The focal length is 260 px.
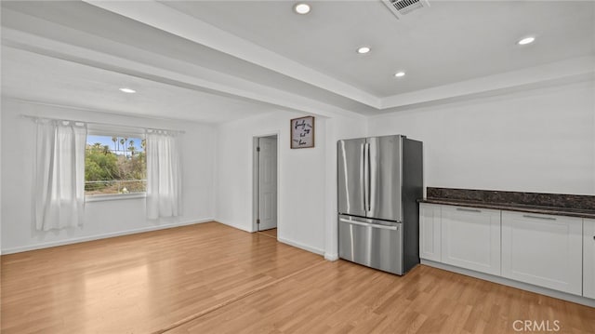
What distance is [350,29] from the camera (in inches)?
79.5

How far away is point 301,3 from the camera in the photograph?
1.70m

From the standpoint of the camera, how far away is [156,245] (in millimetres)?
4520

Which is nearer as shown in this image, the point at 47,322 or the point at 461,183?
the point at 47,322

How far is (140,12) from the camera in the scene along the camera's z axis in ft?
5.23

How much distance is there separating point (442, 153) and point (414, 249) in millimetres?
1442

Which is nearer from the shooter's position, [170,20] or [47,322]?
[170,20]

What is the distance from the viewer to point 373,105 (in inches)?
149

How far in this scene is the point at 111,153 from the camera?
16.8ft

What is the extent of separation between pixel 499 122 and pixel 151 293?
4635 mm

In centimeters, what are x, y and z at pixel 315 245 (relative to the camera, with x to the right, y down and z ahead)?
(30, 127, 417)

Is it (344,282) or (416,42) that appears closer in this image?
(416,42)

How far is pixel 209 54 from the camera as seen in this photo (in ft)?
6.84

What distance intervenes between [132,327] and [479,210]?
12.5 feet

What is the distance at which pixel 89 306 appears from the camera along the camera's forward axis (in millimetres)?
2525

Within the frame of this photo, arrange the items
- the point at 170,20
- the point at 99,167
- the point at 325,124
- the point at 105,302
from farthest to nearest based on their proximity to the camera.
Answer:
the point at 99,167 > the point at 325,124 > the point at 105,302 > the point at 170,20

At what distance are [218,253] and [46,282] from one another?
202cm

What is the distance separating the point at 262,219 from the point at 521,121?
459 centimetres

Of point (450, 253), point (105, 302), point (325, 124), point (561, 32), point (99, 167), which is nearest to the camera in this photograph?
point (561, 32)

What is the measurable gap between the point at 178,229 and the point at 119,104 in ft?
9.22

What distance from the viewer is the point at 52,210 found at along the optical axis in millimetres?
4332

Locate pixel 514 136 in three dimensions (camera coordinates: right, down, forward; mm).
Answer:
(2696, -381, 3178)

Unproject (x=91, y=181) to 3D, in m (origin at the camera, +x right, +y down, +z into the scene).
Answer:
(-3.91, 0.28, 4.86)
